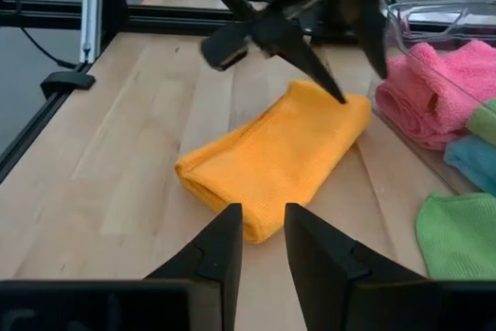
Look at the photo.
Q: The pink towel @ 421,99 — how much sideways and how much up or down to line up?
A. 16.5 cm to the right, 0.9 cm up B. 16.5 cm to the left, 0.9 cm up
A: A
Q: How far should I advance the hand so its fingertips are level with the pink towel @ 421,99?
A. 19.9 cm B. 34.8 cm
A: A
Q: The green towel @ 480,241 is the target. How far do I shift sideways and vertically to align?
A. 17.4 cm to the left, 8.3 cm up B. 17.4 cm to the right, 8.3 cm down C. 17.4 cm to the right, 8.3 cm up D. 17.4 cm to the left, 8.3 cm down
A: B
Q: How far forward until the jaws are level with the green towel @ 480,241?
A. 20.0 cm B. 5.1 cm C. 10.1 cm D. 39.6 cm
A: C
